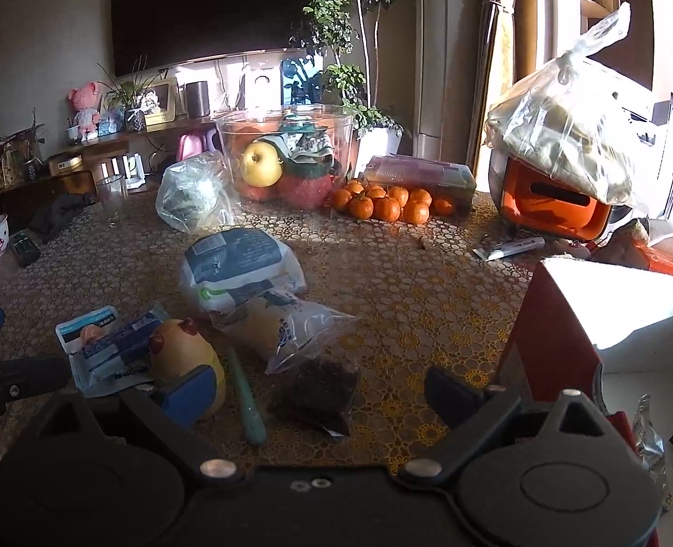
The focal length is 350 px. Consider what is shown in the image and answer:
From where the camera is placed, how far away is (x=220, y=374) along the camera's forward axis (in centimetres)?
21.7

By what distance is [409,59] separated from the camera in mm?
1499

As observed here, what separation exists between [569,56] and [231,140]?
0.520m

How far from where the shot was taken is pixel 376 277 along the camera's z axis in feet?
1.244

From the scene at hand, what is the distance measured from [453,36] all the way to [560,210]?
1.283 meters

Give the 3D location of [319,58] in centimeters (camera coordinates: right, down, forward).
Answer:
(-8.1, -116.3, 161.1)

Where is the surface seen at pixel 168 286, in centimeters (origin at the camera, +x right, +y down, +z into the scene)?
(-19.0, 1.4, 36.1)

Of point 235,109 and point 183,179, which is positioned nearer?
point 183,179

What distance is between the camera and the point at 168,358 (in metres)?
0.187

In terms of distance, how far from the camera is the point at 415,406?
0.237 meters

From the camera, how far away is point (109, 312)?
0.974ft

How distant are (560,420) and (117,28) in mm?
2308

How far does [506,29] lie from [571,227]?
1.213 m

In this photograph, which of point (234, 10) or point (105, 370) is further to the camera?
point (234, 10)

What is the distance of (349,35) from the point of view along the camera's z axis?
4.556 feet

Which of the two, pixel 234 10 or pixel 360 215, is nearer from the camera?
pixel 360 215

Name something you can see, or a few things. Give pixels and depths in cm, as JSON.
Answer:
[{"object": "red box", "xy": [558, 342], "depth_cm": 16.5}, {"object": "dark packet", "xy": [318, 391], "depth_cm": 22.2}]

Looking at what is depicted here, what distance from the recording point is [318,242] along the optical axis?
0.446 m
